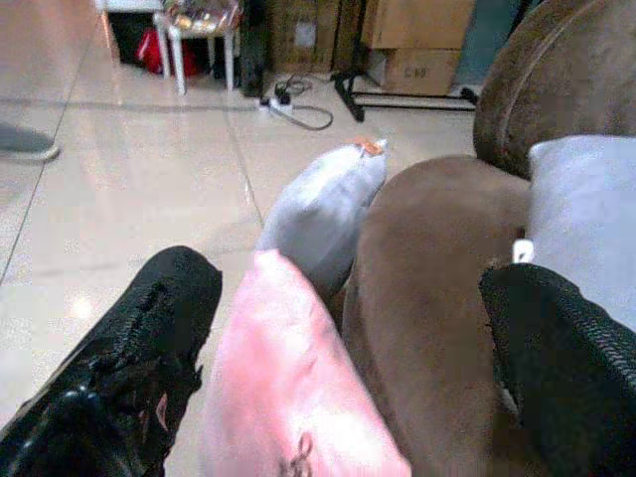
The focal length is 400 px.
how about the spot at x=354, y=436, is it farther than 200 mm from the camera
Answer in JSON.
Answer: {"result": true}
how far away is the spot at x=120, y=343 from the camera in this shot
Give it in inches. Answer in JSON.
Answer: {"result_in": 2.5}
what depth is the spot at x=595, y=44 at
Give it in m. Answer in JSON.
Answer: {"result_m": 0.497}
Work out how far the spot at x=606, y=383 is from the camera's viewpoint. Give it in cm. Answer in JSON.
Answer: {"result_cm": 6.1}
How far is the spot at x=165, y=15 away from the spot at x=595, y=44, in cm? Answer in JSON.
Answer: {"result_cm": 142.4}
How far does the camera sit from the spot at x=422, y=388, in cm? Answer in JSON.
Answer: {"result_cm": 32.3}
